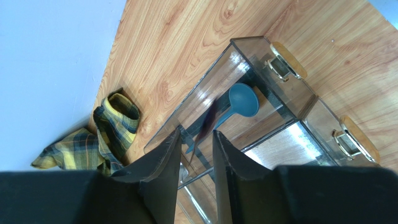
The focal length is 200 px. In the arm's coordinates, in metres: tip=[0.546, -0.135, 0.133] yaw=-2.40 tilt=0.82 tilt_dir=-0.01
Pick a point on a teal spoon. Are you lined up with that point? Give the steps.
Teal spoon: at (242, 100)
Spot straight below the gripper: (249, 103)
Error right in the picture ≈ -0.009 m
Error up in the picture ≈ 0.001 m
Picture right, in the arm's axes = (cos(yaw), sin(yaw)) = (cos(-2.40), sin(-2.40)) = (-0.737, -0.675)
Picture up, in the arm's axes = (-sin(yaw), cos(yaw)) = (0.675, -0.737)
Move = error right * picture right + error up * picture up = -0.009 * (-0.737, -0.675) + 0.001 * (0.675, -0.737) = (0.007, 0.005) m
Goal = tip + move = (0.546, -0.135) + (0.007, 0.005) = (0.553, -0.130) m
Distance to move = sqrt(0.007^2 + 0.005^2) = 0.009 m
Lined up (within 0.02 m)? 0.009 < 0.02, so yes
